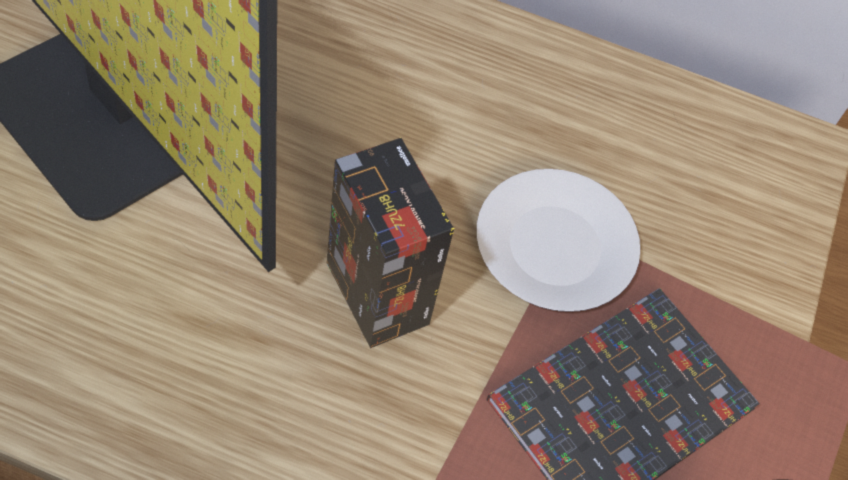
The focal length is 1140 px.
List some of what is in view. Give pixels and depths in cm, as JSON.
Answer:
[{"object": "box", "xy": [386, 241], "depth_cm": 92.0}]

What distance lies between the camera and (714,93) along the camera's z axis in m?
1.274

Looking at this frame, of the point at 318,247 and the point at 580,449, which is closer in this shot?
the point at 580,449

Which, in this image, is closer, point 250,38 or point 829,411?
point 250,38

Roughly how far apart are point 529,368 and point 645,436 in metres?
0.122

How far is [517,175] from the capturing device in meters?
1.160

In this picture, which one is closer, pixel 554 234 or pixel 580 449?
pixel 580 449

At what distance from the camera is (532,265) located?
3.688 ft

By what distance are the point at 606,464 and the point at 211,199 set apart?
1.386 ft

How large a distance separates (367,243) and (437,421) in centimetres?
19.0

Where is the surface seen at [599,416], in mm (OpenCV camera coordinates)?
(160, 161, 1038)

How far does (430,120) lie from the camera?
3.968 feet

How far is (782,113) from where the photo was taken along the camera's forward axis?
1.270m

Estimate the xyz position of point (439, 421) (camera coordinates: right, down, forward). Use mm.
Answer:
(14, 164, 1033)

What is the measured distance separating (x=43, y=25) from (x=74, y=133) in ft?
0.514

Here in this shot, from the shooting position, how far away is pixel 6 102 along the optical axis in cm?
114.8

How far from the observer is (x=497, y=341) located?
1.082 metres

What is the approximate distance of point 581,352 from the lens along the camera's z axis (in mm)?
1070
